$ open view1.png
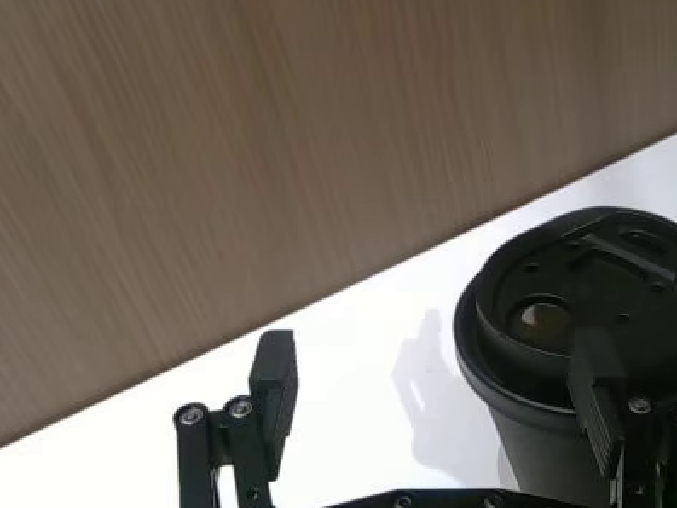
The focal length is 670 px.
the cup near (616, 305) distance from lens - 184 millimetres
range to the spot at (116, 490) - 342 millimetres
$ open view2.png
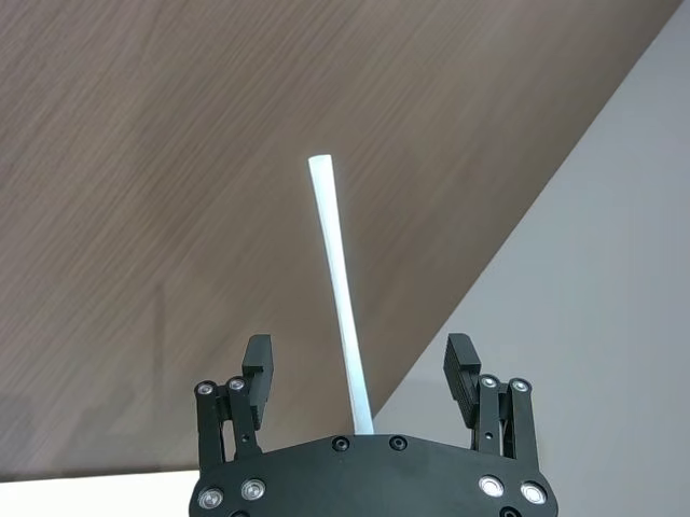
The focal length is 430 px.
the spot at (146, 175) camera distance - 264 millimetres
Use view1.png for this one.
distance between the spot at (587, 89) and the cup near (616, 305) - 286 millimetres
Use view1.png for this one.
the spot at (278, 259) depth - 400 millimetres
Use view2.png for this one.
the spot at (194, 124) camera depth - 269 millimetres
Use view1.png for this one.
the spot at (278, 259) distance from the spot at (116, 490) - 144 millimetres
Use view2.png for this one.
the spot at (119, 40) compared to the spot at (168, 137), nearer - The spot at (119, 40)
